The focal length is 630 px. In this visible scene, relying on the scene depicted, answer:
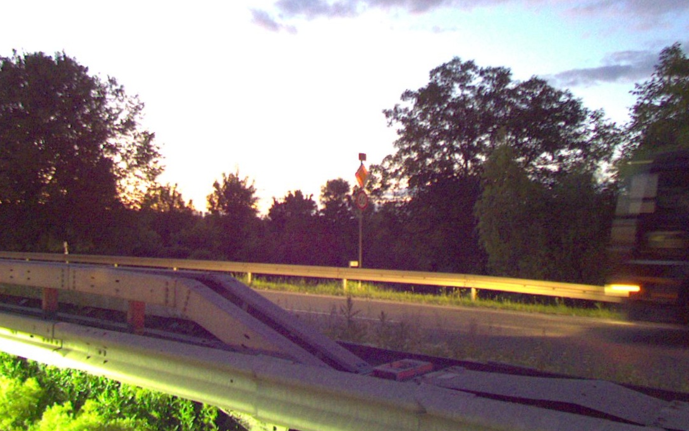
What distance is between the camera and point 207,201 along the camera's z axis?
42.1m

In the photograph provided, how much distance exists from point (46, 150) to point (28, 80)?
4166 mm

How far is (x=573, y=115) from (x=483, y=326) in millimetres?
24611

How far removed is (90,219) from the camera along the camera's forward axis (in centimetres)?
3661

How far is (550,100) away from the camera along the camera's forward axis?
35166 millimetres

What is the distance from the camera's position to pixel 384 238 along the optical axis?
39021mm

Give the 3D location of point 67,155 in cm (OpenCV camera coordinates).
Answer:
(-1493, -316, 3277)

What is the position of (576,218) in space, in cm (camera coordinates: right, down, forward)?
(668, 7, 1905)

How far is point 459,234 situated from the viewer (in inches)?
1300

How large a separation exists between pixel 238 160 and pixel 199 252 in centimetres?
2189

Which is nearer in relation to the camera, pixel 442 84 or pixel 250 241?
pixel 442 84

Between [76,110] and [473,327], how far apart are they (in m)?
29.2

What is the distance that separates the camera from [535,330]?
11.5 metres

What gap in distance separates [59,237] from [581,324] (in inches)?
1139

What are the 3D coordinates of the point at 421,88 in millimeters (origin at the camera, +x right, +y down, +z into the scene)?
(3987, -6405, 33447)

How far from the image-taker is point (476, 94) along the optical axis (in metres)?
34.7

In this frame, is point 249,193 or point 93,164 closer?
point 93,164

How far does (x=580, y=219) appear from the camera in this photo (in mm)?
18604

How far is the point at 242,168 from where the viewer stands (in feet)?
144

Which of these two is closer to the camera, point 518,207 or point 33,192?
point 518,207

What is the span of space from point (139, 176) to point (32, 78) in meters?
7.82

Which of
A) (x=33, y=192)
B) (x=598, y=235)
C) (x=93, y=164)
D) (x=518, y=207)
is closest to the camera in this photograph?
(x=598, y=235)

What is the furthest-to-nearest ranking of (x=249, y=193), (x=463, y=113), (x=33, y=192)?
(x=249, y=193), (x=463, y=113), (x=33, y=192)
